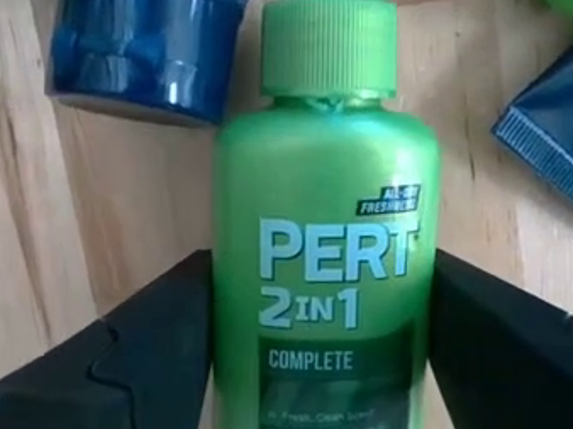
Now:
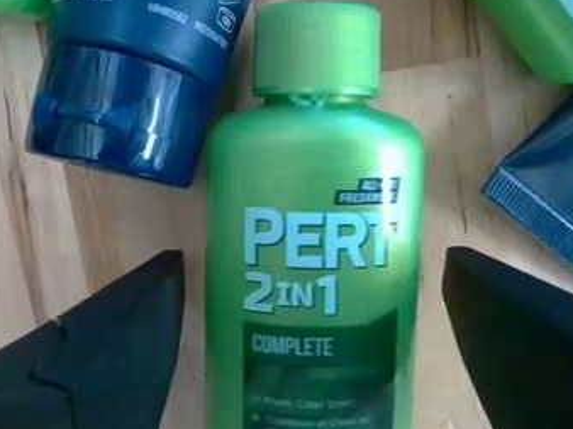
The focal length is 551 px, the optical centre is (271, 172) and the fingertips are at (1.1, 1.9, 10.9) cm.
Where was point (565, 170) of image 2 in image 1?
out of view
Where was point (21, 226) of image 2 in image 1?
[9, 169]
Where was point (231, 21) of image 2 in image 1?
out of view
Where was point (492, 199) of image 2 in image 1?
[502, 140]
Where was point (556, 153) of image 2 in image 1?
[571, 92]
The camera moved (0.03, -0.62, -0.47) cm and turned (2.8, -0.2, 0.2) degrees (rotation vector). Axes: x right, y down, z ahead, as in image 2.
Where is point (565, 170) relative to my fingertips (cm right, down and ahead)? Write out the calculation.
Match in image 1: out of view, so can't triangulate
Depth by eye ≈ 10.2 cm
Right of the camera = (x - centre x) × depth / focal length = (565 - 271) × 10.2 / 551 = 5.4 cm
Down from the camera = (y - centre y) × depth / focal length = (170 - 172) × 10.2 / 551 = 0.0 cm
From the fingertips = (right, down, depth) - fingertips = (5.4, 0.0, 10.2) - (1.1, 1.9, 10.9) = (4.3, -1.9, -0.7) cm
Between the fingers? no
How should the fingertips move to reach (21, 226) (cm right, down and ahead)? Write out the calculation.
Match in image 1: (9, 169)
Lens distortion: small
With the camera's turn undone = (9, 169) rotated by (-2.8, 0.2, -0.2) degrees = (11, 197)
Disparity in y = 197 - 226 = -29 px
Pixels from centre = 197 - 172 = 25 px
Depth = (focal length × move down - pixels from centre × move ahead) / disparity = (551 × (-0.62) - 25 × (-0.47)) / (-29) = (-341.62 - (-11.75)) / (-29) = -329.87 / (-29) = 11.4 cm
Right of the camera = (x - centre x) × depth / focal length = (21 - 271) × 11.4 / 551 = -5.2 cm
Down from the camera = (y - centre y) × depth / focal length = (226 - 172) × 11.4 / 551 = 1.1 cm
From the fingertips = (right, down, depth) - fingertips = (-5.2, 1.1, 11.4) - (1.1, 1.9, 10.9) = (-6.3, -0.8, 0.5) cm
Between the fingers? no
